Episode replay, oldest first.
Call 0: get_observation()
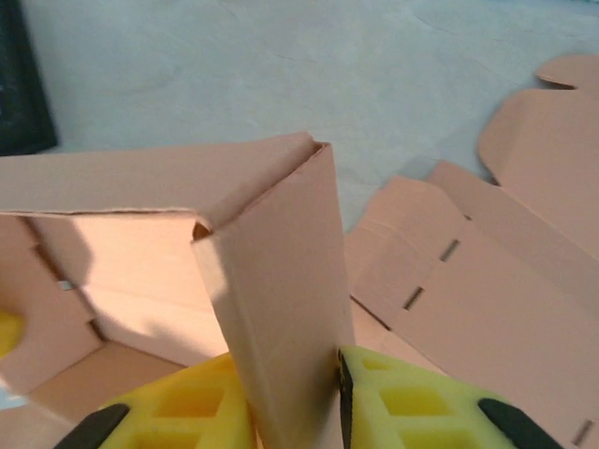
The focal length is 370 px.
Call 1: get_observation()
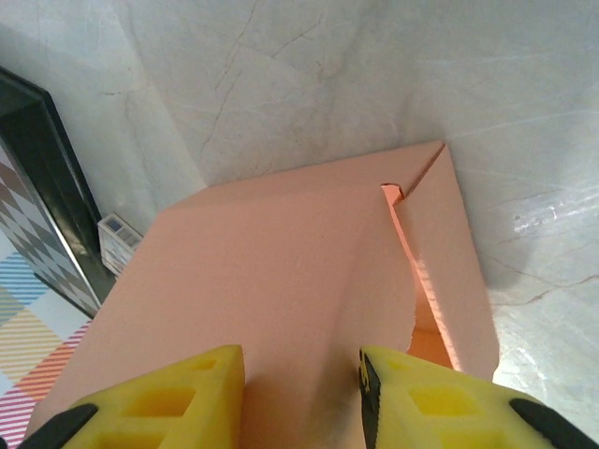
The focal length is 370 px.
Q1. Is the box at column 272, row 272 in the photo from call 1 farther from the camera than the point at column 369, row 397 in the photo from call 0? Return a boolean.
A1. True

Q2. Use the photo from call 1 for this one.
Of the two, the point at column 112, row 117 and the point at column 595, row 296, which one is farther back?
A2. point at column 112, row 117

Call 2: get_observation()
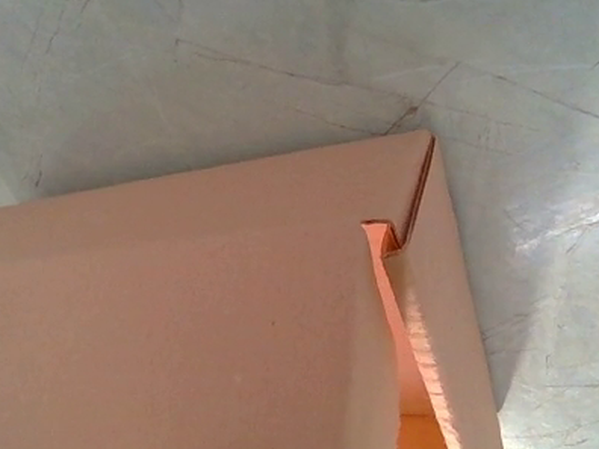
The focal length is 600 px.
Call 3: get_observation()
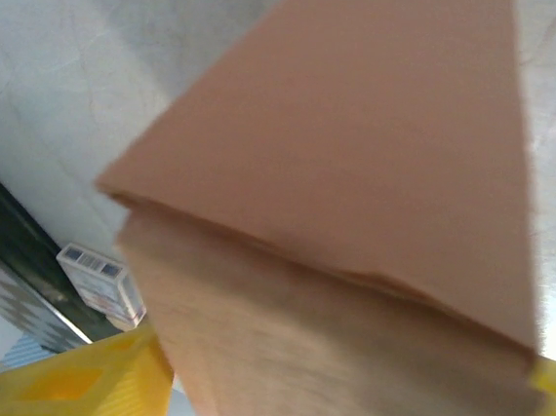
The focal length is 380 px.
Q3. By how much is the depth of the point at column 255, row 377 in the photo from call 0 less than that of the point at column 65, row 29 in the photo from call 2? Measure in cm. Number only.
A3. 9

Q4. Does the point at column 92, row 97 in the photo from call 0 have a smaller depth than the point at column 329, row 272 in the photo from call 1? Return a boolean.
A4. False

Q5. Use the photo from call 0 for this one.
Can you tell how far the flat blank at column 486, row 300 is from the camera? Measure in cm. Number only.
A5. 27

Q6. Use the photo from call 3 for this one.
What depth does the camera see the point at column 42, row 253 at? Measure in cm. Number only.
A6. 34

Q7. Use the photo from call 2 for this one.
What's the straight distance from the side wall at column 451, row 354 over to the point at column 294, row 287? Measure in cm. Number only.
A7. 5

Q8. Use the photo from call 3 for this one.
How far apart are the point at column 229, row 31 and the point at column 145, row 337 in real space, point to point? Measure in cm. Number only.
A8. 10

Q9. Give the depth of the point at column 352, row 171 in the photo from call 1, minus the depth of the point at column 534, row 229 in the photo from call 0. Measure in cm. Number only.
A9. -14

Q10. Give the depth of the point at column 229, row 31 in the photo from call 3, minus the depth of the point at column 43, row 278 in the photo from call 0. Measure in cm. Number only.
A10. -3

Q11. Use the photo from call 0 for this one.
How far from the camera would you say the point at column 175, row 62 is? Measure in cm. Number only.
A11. 32

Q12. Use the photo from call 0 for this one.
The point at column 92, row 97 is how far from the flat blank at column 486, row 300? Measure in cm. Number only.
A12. 36

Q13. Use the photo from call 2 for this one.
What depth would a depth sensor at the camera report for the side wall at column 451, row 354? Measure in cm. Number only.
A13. 14

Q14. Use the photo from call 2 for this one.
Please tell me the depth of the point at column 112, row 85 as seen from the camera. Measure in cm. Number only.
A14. 16

